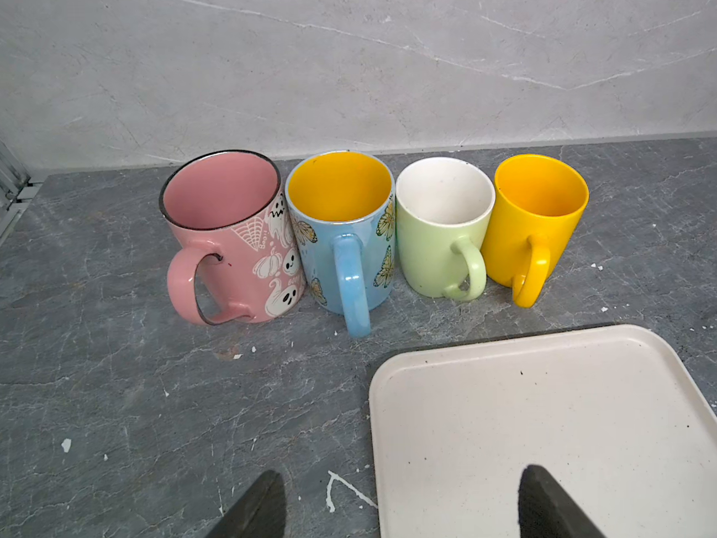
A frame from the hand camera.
Operator: A hand reaching in from which edge of the photo is less likely to knock the beige plastic tray seen at 589,404, left or right?
Robot: left
Operator: From the camera's perspective, should a hand pushing the yellow mug seen at 541,192 sideways toward the gripper start on its left or right side?
Robot: right
Operator: Suppose the planner flips the frame vertically. Which side, left or right, holds the yellow mug seen at 541,192?
Robot: right
